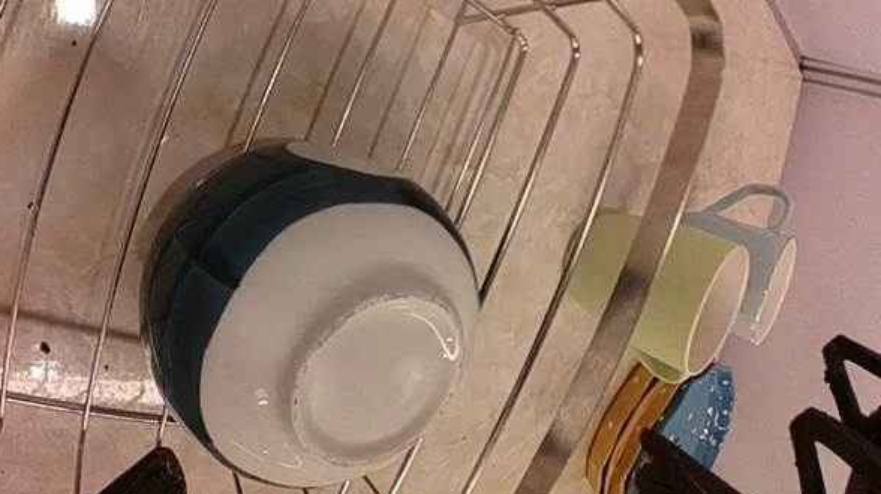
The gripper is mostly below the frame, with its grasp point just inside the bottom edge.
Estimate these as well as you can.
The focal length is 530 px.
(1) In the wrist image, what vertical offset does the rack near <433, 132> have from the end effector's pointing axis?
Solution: 0.016 m up
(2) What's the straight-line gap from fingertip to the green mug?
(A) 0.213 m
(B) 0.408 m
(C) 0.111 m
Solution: A
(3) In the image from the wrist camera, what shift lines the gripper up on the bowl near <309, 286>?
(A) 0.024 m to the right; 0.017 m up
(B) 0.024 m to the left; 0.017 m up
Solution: B
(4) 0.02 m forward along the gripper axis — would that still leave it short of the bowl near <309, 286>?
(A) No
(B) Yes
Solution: B
